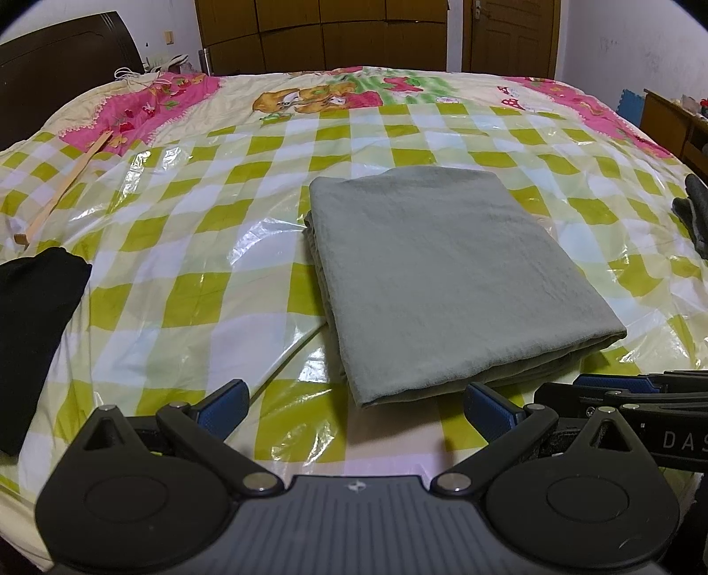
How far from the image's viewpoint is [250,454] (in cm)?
17.6

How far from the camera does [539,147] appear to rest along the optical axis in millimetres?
431

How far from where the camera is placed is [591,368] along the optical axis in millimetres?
192

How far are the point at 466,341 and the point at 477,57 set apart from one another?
297.0cm

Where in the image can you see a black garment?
(31, 327)

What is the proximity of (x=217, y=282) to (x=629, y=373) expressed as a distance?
0.34 metres

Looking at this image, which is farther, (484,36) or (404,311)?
(484,36)

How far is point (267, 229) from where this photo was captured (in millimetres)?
302

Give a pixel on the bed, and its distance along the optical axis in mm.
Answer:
(186, 283), 266 mm

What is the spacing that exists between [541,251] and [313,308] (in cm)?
18.5

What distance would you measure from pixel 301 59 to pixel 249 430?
2368 mm

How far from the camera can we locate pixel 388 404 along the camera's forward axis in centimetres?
19.2

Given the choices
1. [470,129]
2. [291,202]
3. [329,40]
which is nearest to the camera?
[291,202]

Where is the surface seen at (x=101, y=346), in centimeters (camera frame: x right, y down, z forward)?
(-22.2, 3.6, 22.5)

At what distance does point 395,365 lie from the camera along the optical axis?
16.8 centimetres

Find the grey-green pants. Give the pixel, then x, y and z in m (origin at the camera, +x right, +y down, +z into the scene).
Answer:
(447, 274), at (0.063, -0.021, 0.219)

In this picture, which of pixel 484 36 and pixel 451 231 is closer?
pixel 451 231

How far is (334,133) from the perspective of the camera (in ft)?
1.55

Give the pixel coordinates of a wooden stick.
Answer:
(62, 190)

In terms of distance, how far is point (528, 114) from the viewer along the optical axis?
1.679ft

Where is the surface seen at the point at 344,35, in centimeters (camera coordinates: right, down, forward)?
(-7.0, -177.8, 163.6)
